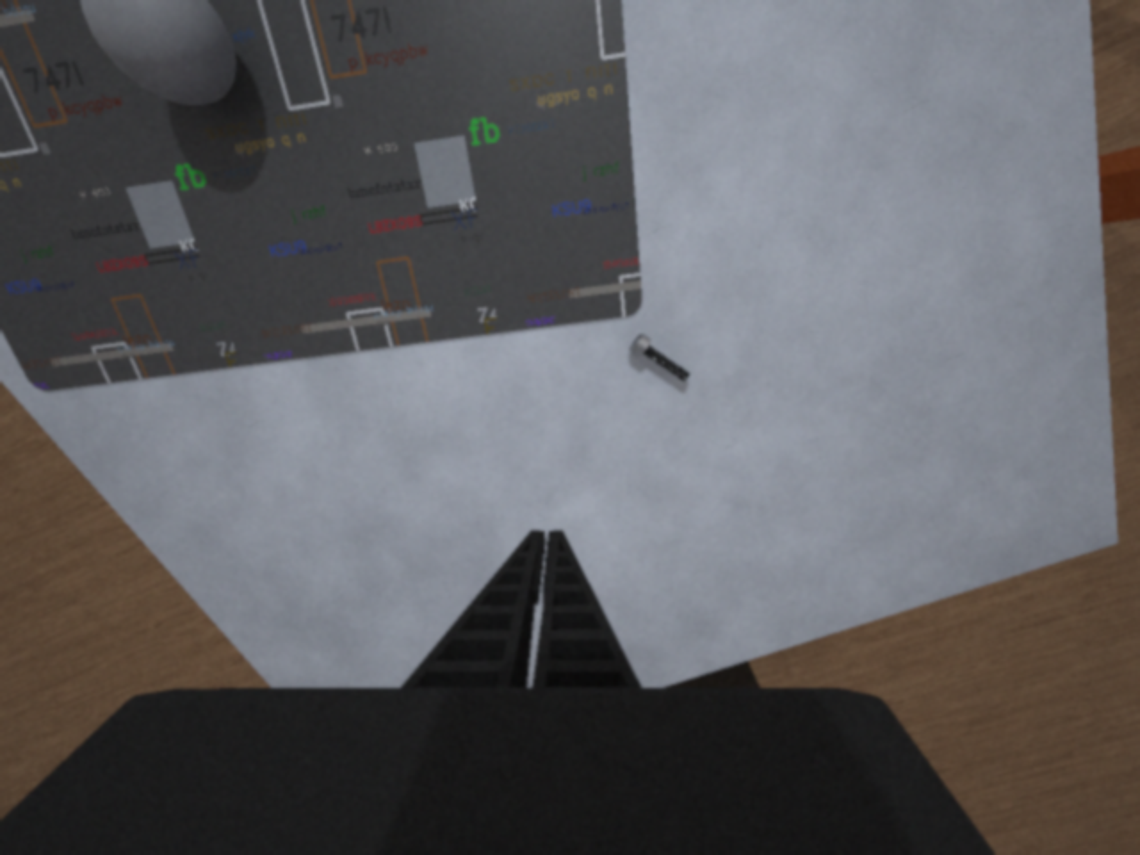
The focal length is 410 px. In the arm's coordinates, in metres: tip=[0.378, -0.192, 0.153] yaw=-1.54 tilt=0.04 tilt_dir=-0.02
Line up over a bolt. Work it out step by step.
Bolt: pixel (656, 357)
Spot straight below the gripper: (563, 395)
Offset right in the image ≈ 0.064 m
Offset up in the image ≈ 0.028 m
Image right, in the arm's axes = (cos(yaw), sin(yaw)) = (cos(-1.54), sin(-1.54)) = (0.031, -1.000)
Image up, in the arm's axes = (-sin(yaw), cos(yaw)) = (1.000, 0.031)
Move = offset right × image right + offset up × image up = 0.064 × (0.031, -1.000) + 0.028 × (1.000, 0.031) = (0.030, -0.063) m
Target = tip + move = (0.378, -0.192) + (0.030, -0.063) = (0.408, -0.255) m
Distance to move = √(0.030² + (-0.063)²) = 0.070 m
Lined up before moving (within 0.02 m)? 0.070 ≥ 0.02, so no
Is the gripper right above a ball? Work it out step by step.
Ball: pixel (166, 45)
Spot straight below the gripper: (563, 395)
Offset right in the image ≈ -0.185 m
Offset up in the image ≈ 0.188 m
Image right, in the arm's axes = (cos(yaw), sin(yaw)) = (cos(-1.54), sin(-1.54)) = (0.031, -1.000)
Image up, in the arm's axes = (-sin(yaw), cos(yaw)) = (1.000, 0.031)
Move = offset right × image right + offset up × image up = -0.185 × (0.031, -1.000) + 0.188 × (1.000, 0.031) = (0.182, 0.191) m
Target = tip + move = (0.378, -0.192) + (0.182, 0.191) = (0.560, -0.001) m
Distance to move = √(0.182² + 0.191²) = 0.264 m
Lined up (within 0.02 m)? 0.264 ≥ 0.02, so no
